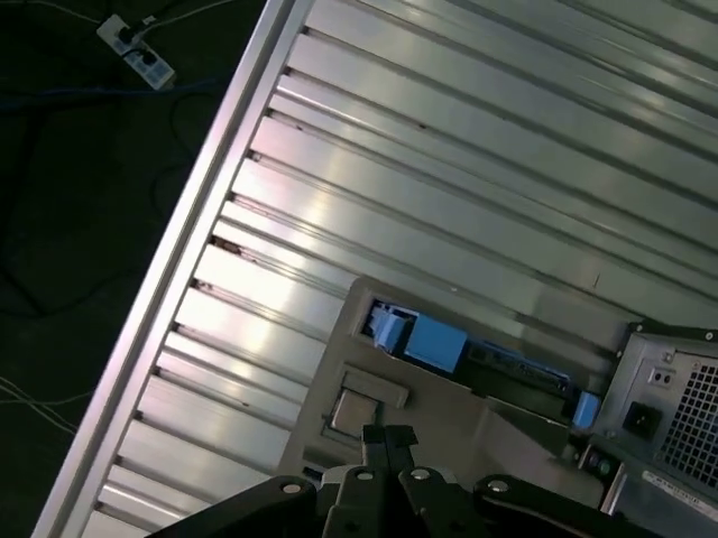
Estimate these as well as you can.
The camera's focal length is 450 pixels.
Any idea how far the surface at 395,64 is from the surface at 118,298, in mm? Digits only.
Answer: 1064
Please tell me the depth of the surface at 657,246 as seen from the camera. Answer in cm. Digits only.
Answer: 39.0
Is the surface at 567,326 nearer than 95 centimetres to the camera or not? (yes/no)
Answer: yes
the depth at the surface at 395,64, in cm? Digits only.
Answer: 39.2
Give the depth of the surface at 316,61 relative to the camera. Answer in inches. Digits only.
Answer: 15.3
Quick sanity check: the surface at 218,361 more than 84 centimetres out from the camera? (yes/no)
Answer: no
